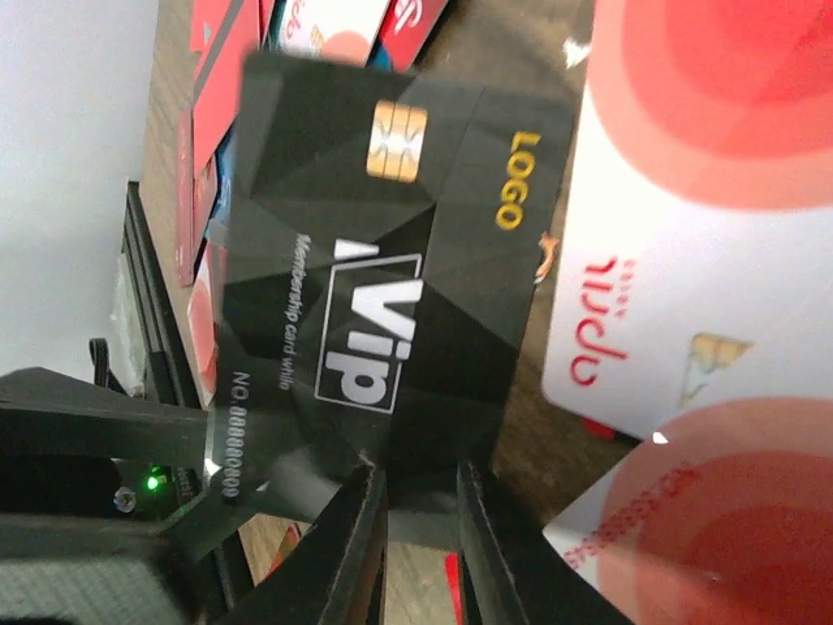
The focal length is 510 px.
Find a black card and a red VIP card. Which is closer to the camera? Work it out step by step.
Black card: at (395, 194), depth ≈ 8.4 cm
Red VIP card: at (409, 22), depth ≈ 10.8 cm
Comparison: 8.4 < 10.8
Closer: black card
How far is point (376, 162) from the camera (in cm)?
8.3
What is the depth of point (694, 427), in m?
0.065
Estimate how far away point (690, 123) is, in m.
0.065
